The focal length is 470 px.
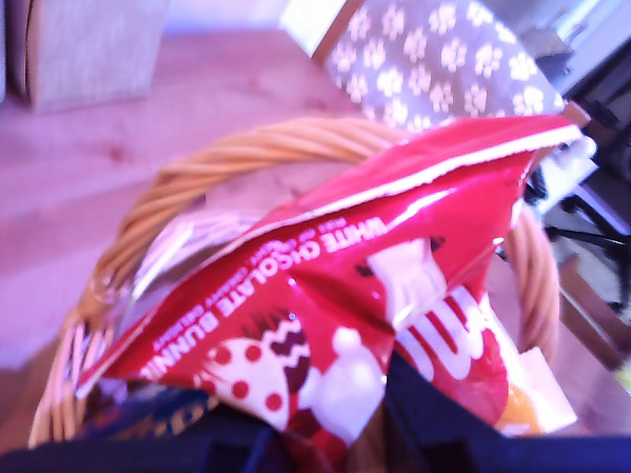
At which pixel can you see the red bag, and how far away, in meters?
[374,290], 0.092 meters

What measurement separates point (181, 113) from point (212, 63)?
0.11m

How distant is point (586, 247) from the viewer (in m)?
2.44

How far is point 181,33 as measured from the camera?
1.918 feet

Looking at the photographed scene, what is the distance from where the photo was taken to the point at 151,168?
438mm

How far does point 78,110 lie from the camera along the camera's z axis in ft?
1.45

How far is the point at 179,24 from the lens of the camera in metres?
0.58

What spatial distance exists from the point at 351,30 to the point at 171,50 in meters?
0.25

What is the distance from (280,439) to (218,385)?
0.060 ft

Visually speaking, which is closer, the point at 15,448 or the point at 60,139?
the point at 15,448

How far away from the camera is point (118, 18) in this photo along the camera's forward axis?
1.307 feet

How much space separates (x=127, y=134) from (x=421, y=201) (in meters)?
0.41

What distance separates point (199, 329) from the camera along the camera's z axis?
0.09m

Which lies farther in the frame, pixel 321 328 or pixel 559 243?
pixel 559 243

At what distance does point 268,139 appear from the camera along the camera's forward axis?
0.532 feet

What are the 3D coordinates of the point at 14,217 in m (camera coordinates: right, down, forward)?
(-0.221, -0.014, 0.353)

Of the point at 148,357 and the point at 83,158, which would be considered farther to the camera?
the point at 83,158

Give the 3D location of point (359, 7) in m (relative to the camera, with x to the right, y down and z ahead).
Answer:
(0.059, -0.307, 0.647)
